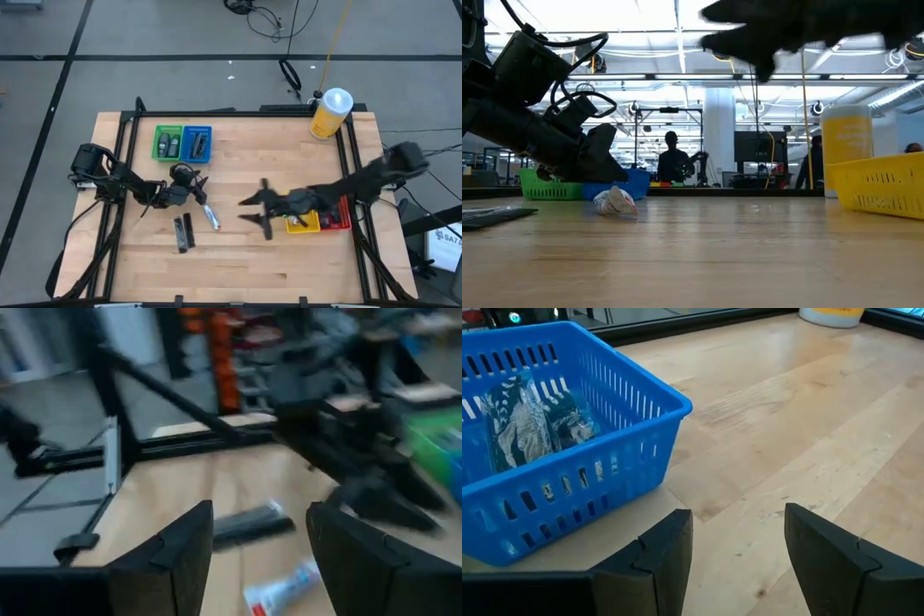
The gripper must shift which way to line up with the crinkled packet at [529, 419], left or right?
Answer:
left
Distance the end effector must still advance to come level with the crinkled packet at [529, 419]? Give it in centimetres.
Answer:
7.0
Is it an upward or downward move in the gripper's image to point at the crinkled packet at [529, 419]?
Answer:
up
